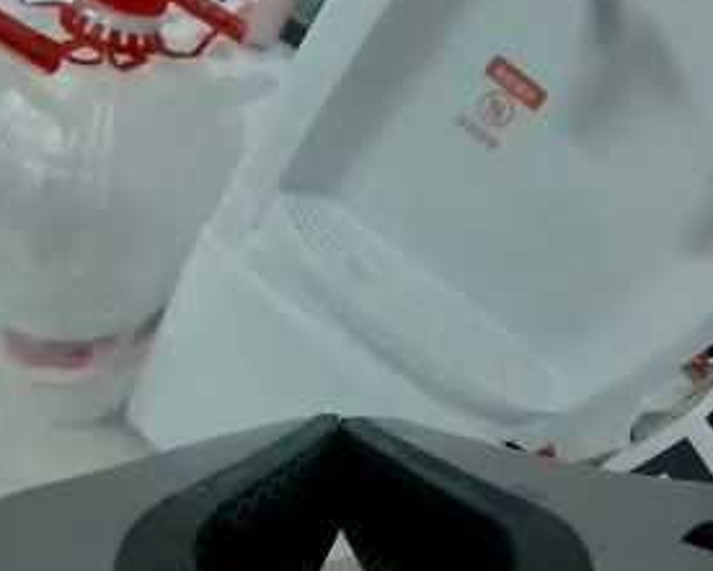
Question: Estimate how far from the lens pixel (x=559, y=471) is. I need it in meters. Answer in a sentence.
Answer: Pixel (x=559, y=471) appears at a camera distance of 0.077 meters.

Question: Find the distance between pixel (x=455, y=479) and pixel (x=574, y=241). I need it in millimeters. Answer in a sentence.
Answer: Measured in 3D, the distance from pixel (x=455, y=479) to pixel (x=574, y=241) is 186 millimeters.

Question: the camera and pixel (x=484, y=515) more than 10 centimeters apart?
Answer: No.

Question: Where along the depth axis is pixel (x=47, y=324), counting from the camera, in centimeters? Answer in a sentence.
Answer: Pixel (x=47, y=324) sits 25.3 centimeters from the camera.

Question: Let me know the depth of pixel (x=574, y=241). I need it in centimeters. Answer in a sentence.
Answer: Pixel (x=574, y=241) sits 21.4 centimeters from the camera.

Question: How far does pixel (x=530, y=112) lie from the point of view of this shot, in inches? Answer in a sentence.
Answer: The distance between the lens and pixel (x=530, y=112) is 7.2 inches.

